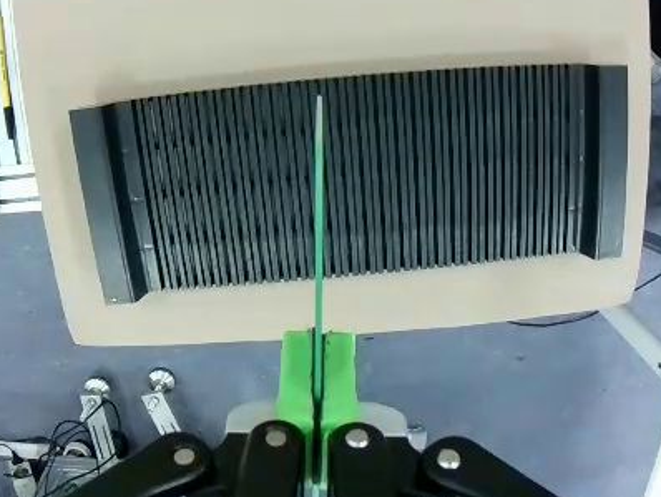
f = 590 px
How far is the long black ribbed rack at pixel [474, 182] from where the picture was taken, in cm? about 51.1 cm
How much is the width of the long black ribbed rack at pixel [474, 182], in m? about 0.175 m
